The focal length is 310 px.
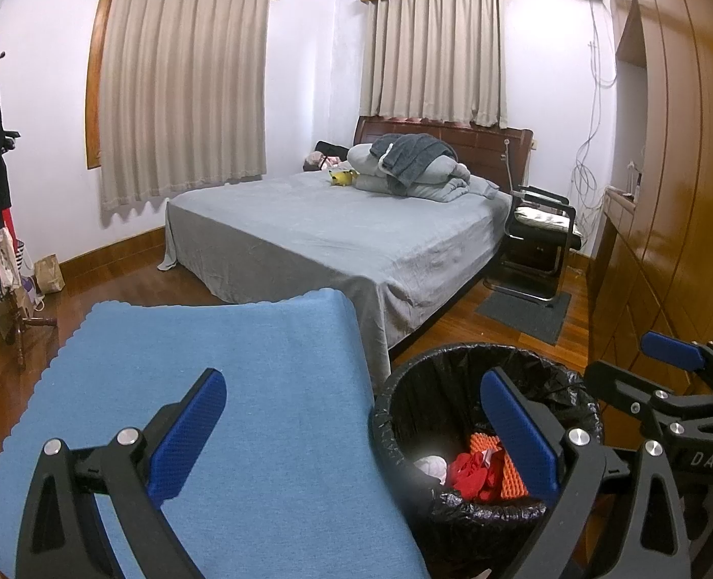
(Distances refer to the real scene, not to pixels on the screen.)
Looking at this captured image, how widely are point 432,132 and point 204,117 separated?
2.04m

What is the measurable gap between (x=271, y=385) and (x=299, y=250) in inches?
28.09

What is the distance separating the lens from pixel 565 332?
4.712 feet

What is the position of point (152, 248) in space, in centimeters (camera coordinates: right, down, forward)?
(-170.3, -33.9, 220.8)

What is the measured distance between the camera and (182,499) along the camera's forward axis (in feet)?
0.83

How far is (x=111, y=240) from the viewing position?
1911mm

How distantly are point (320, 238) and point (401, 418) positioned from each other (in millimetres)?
807

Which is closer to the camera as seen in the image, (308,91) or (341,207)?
(341,207)

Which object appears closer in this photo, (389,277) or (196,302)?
(389,277)

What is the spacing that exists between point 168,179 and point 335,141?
6.423 feet

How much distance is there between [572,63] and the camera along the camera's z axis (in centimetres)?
158.9

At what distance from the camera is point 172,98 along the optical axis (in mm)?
1819

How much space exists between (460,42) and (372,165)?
158.7cm

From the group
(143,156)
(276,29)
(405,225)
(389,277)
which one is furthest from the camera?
(276,29)

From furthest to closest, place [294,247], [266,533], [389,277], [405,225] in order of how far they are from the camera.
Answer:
1. [405,225]
2. [294,247]
3. [389,277]
4. [266,533]

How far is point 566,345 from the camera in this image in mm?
1332

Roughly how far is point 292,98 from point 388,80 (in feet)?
3.33

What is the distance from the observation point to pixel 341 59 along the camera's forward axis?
2.89m

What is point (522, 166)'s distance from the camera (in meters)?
2.17

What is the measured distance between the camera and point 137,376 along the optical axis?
40.8 cm

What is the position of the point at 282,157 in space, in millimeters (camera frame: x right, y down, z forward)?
(-783, -1387, 3039)

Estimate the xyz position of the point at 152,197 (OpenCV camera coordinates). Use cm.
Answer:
(-165.0, -74.5, 207.0)

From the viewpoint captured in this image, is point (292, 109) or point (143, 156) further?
point (292, 109)
